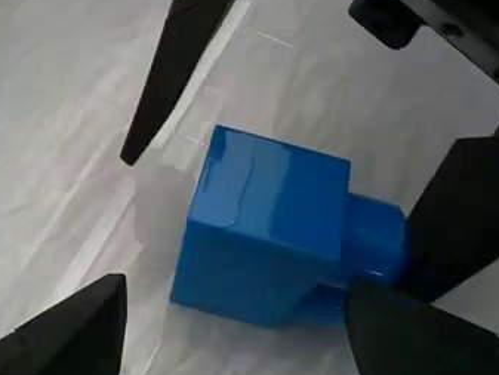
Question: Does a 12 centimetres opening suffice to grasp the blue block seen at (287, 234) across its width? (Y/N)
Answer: Y

